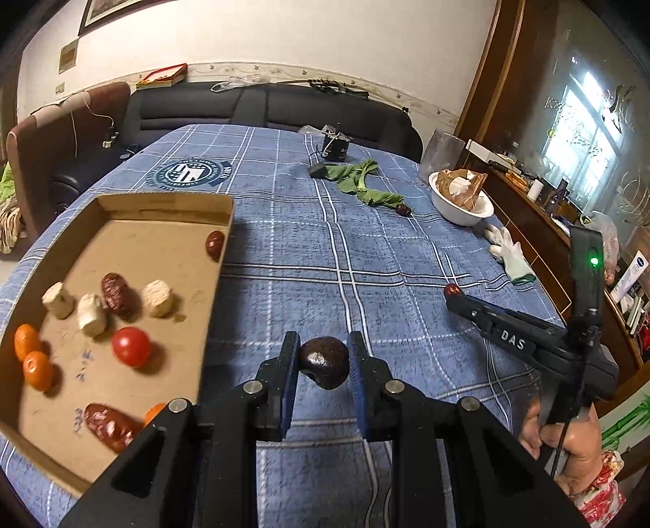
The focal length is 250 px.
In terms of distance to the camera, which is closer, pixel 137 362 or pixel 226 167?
pixel 137 362

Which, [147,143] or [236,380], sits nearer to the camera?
[236,380]

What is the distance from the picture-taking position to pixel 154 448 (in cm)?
4.8

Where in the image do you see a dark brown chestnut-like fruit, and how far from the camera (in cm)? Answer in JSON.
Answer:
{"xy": [325, 362], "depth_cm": 11.2}

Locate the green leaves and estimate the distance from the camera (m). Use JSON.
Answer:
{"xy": [362, 185], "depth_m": 0.441}

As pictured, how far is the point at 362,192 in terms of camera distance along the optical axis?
40.1 centimetres

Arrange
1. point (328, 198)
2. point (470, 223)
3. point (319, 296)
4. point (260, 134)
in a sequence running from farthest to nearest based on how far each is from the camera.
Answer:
point (260, 134)
point (470, 223)
point (328, 198)
point (319, 296)

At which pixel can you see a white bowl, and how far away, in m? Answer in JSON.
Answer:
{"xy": [460, 213], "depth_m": 0.395}

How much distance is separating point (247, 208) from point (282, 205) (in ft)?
0.167

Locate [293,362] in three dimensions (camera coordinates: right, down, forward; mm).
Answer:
(-13, 37, 98)

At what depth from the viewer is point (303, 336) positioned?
0.669 feet

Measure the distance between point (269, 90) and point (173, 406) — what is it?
1452 millimetres

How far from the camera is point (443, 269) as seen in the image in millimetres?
319

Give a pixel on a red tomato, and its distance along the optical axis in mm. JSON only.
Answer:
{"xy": [131, 346], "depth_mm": 127}

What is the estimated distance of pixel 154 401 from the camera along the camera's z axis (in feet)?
0.418

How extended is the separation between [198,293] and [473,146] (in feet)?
4.120

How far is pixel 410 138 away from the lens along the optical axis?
3.979 feet

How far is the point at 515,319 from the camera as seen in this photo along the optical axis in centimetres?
13.6

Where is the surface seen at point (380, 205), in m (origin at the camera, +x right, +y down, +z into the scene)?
(0.097, -0.116, 0.409)

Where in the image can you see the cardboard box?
[213,284]

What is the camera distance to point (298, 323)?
211mm

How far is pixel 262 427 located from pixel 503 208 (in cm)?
104.1
